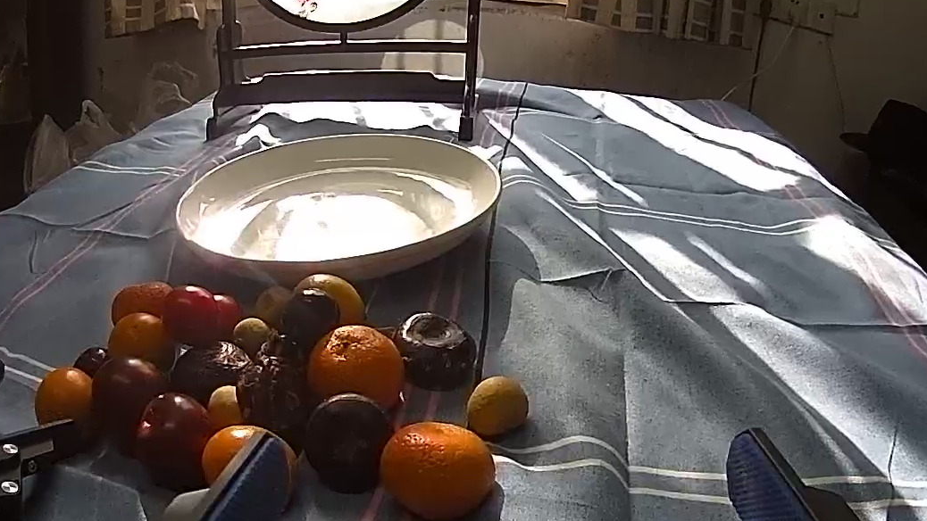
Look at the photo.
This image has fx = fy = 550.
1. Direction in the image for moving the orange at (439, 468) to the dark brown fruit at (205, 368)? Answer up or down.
up
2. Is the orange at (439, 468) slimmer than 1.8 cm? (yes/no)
No
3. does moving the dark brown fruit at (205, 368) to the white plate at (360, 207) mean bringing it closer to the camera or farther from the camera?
farther
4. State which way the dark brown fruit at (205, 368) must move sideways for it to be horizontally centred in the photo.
right
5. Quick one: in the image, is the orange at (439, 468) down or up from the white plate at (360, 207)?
down
